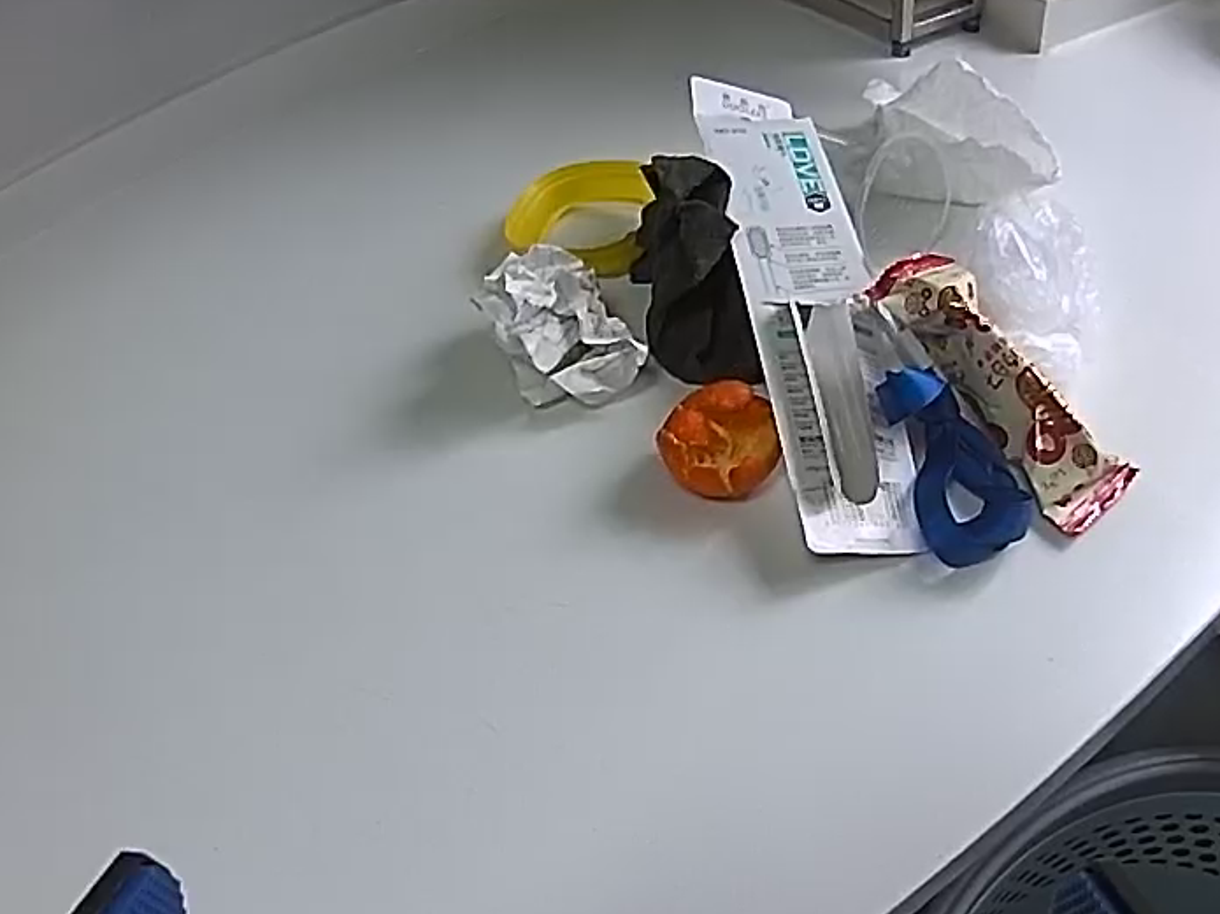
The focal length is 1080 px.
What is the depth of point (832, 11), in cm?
63.3
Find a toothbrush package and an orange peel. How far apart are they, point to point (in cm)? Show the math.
Toothbrush package: at (803, 302), depth ≈ 40.1 cm
Orange peel: at (717, 439), depth ≈ 38.2 cm
Difference in the image plane ≈ 6.6 cm
Depth difference = 40.1 - 38.2 = 1.9 cm
Total distance = √(difference in the image plane² + depth difference²) = √(6.6² + 1.9²) = 6.9 cm
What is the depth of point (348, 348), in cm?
47.1
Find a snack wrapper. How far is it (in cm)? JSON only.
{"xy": [1022, 397], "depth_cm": 37.5}
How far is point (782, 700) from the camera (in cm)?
34.6
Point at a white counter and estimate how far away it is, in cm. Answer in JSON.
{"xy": [357, 653], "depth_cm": 37.1}
